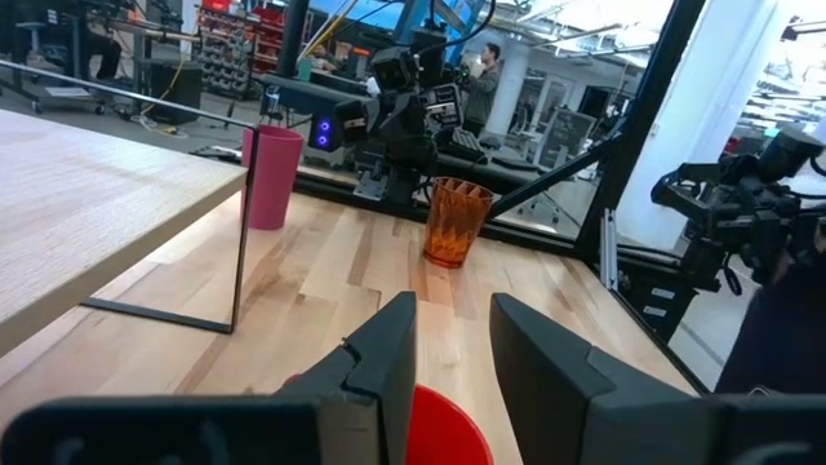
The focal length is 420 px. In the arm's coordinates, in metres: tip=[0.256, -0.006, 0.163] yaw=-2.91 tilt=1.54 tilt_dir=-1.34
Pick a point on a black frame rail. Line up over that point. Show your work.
Black frame rail: pixel (101, 305)
Where the gripper would land: below the picture
Gap right in the picture ≈ -0.235 m
Gap up in the picture ≈ 0.199 m
Picture right, in the arm's axes = (cos(yaw), sin(yaw)) = (cos(-2.91), sin(-2.91)) = (-0.973, -0.230)
Picture up, in the arm's axes = (-sin(yaw), cos(yaw)) = (0.230, -0.973)
Move = gap right × picture right + gap up × picture up = -0.235 × (-0.973, -0.230) + 0.199 × (0.230, -0.973) = (0.274, -0.140) m
New position = tip + move = (0.256, -0.006) + (0.274, -0.140) = (0.530, -0.146) m
Length of the move = √(0.274² + (-0.140)²) = 0.308 m
Lined up to begin with (within 0.02 m)? 0.308 ≥ 0.02, so no
